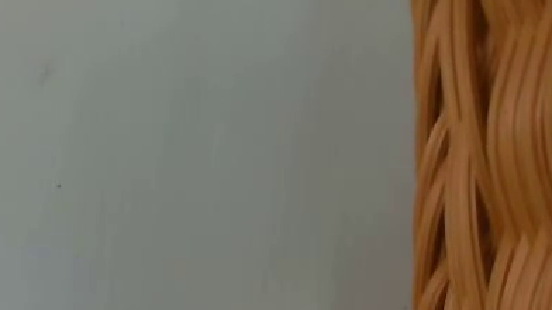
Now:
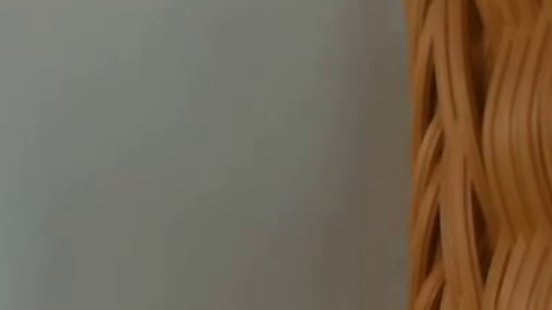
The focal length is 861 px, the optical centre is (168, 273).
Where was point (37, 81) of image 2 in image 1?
[175, 46]
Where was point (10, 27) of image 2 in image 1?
[155, 1]
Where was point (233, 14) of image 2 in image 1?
out of view
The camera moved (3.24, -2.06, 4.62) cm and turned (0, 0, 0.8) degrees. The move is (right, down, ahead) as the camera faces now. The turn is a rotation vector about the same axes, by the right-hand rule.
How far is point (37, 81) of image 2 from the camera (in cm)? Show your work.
In image 1: (175, 46)
Lens distortion: small
Without the rotation = (175, 46) rotated by (0, 0, -0.8) degrees = (172, 46)
Shift in x = 172 − 37 = 135 px
Pixels from centre = 172 − 168 = 4 px
Depth = (focal length × move right − pixels from centre × move ahead) / shift = (861 × 3.24 − 4 × 4.62) / 135 = (2789.64 − 18.48) / 135 = 2771.16 / 135 = 20.5 cm
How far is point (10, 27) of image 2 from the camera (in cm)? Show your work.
In image 1: (155, 1)
Lens distortion: small
Without the rotation = (155, 1) rotated by (0, 0, -0.8) degrees = (151, 1)
Shift in x = 151 − 10 = 141 px
Pixels from centre = 151 − 168 = -17 px
Depth = (focal length × move right − pixels from centre × move ahead) / shift = (861 × 3.24 − (-17) × 4.62) / 141 = (2789.64 − (-78.54)) / 141 = 2868.18 / 141 = 20.3 cm
